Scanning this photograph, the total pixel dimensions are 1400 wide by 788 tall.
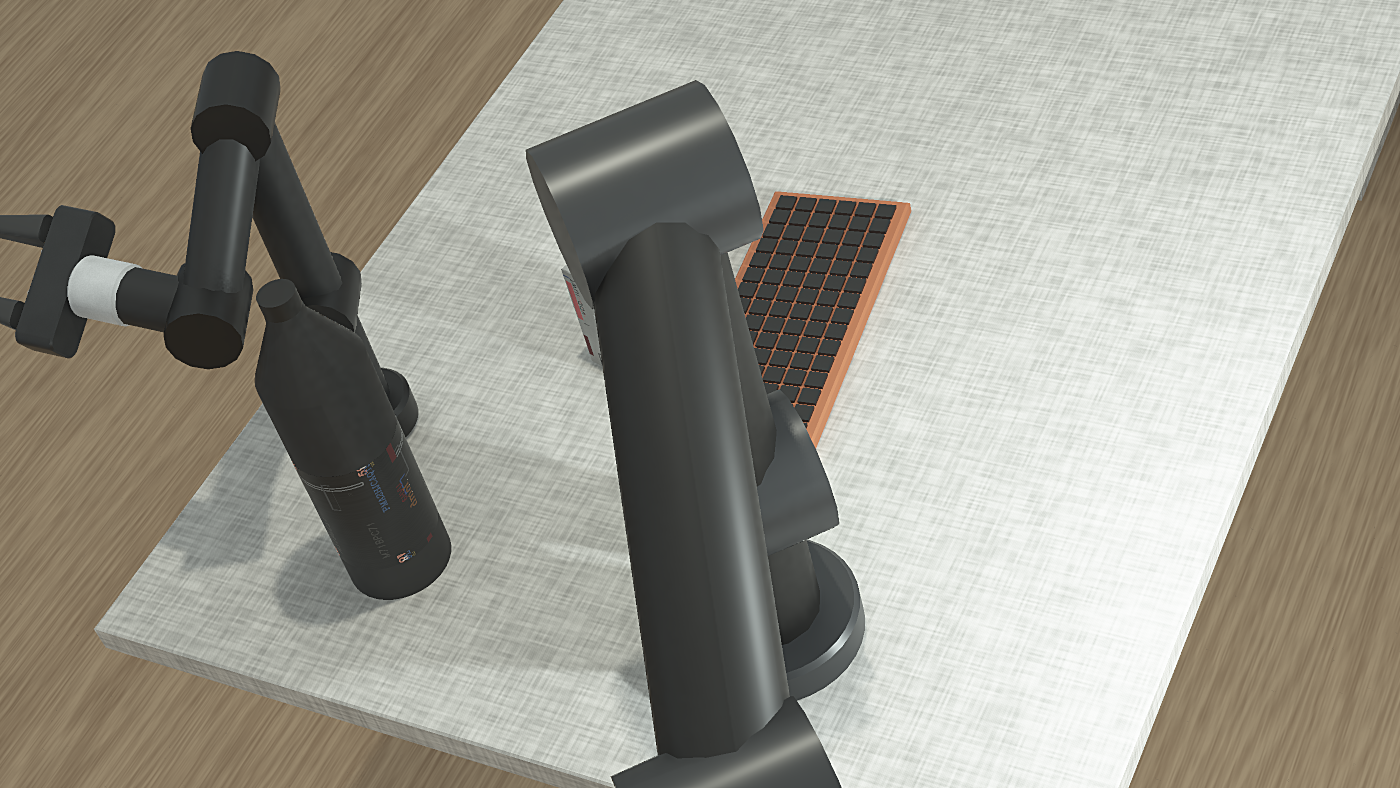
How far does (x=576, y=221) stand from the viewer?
53.32 inches

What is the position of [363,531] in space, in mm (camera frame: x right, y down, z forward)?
(-266, 109, 1762)

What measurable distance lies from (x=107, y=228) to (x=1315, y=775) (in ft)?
4.823

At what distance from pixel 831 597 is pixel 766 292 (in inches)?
14.38

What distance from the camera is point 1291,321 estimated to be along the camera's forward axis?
1.835 meters

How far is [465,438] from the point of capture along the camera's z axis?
193.5 cm

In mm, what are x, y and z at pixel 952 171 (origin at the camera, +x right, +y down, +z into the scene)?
(232, -204, 2045)

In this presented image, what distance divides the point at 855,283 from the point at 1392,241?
1.349 m

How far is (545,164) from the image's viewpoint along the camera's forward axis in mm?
1369

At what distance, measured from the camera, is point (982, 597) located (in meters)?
1.706

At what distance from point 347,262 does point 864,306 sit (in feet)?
1.453

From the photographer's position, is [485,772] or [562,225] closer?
[562,225]

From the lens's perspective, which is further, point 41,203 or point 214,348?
point 41,203

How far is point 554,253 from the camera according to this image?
2.078 meters

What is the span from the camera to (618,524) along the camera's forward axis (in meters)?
1.831

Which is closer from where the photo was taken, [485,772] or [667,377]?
[667,377]

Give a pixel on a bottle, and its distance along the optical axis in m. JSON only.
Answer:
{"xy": [348, 448], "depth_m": 1.697}

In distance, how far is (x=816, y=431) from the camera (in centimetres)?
184.0
